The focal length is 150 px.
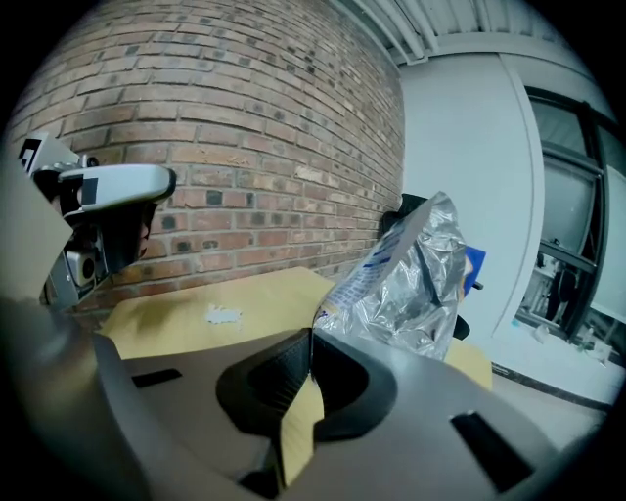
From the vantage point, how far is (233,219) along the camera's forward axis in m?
0.385

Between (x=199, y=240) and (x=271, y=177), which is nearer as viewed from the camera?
(x=199, y=240)

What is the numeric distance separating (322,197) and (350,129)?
386mm

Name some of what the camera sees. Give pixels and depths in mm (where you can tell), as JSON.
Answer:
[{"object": "bag", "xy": [411, 279]}, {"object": "scrap", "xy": [222, 315], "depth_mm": 253}]

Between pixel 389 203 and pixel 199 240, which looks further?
pixel 389 203

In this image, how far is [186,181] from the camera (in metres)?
0.276

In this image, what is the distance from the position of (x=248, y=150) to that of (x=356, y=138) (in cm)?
54.6

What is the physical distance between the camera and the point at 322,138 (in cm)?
48.5

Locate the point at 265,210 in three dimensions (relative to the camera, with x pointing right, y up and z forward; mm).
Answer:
(-150, 142, 440)

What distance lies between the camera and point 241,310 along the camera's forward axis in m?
0.288

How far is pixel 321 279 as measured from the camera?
1.578 ft

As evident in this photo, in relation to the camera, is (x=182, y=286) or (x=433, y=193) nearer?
(x=182, y=286)

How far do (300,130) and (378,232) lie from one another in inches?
30.44

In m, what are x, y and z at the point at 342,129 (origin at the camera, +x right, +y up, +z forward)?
(0.131, 0.564, 0.532)

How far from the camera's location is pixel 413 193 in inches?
40.22

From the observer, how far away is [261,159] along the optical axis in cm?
38.2

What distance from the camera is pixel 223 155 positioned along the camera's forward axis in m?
0.312

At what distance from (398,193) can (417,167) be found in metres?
0.277
